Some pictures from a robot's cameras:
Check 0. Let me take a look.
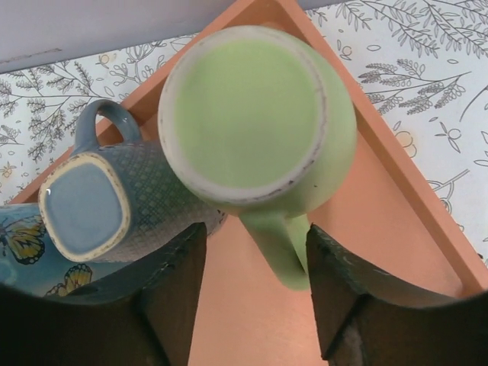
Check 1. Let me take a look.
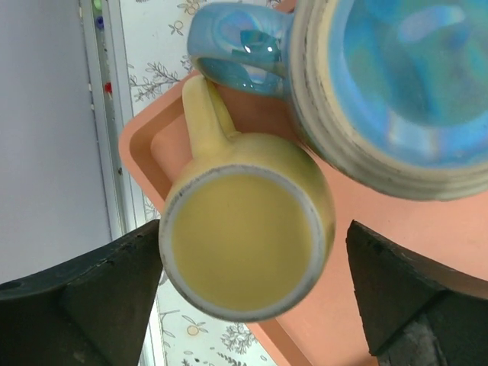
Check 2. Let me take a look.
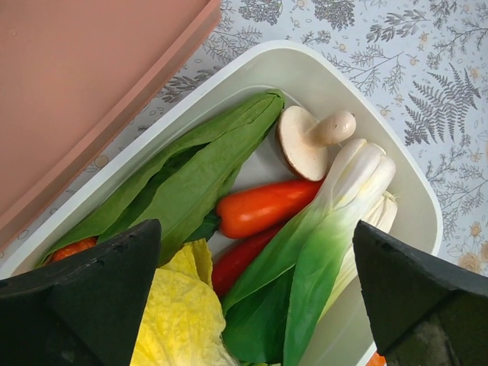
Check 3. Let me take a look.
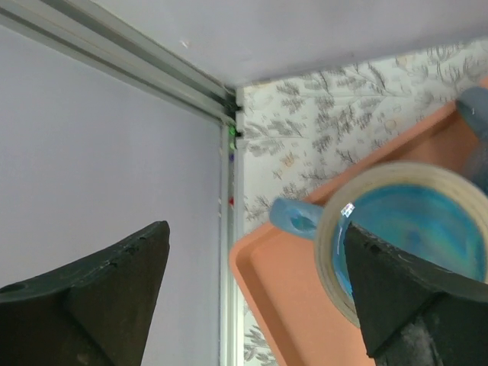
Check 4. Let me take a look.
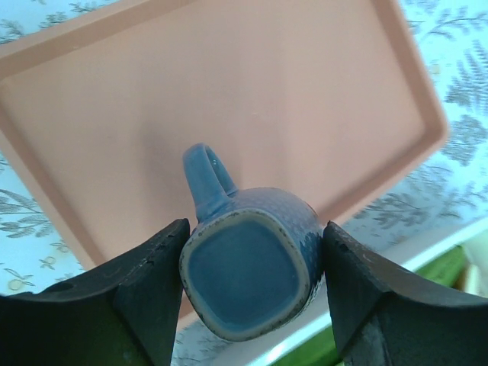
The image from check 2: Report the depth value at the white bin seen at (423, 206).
The distance from the camera to the white bin seen at (423, 206) is 332 millimetres.
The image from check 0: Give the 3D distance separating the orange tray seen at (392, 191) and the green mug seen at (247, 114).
The distance separating the orange tray seen at (392, 191) and the green mug seen at (247, 114) is roughly 123 millimetres.
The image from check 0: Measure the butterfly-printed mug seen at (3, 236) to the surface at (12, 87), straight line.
The estimated distance from the surface at (12, 87) to the butterfly-printed mug seen at (3, 236) is 197 millimetres.
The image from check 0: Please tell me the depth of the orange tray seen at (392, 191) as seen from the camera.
The orange tray seen at (392, 191) lies at roughly 187 millimetres from the camera.
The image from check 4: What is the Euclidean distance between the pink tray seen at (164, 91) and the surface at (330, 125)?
The estimated distance from the surface at (330, 125) to the pink tray seen at (164, 91) is 148 millimetres.
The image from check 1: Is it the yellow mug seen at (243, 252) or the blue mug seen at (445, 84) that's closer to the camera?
Out of the yellow mug seen at (243, 252) and the blue mug seen at (445, 84), closest to the camera is the blue mug.
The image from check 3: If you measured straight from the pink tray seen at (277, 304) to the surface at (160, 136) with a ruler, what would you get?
The 3D distance between the pink tray seen at (277, 304) and the surface at (160, 136) comes to 189 millimetres.
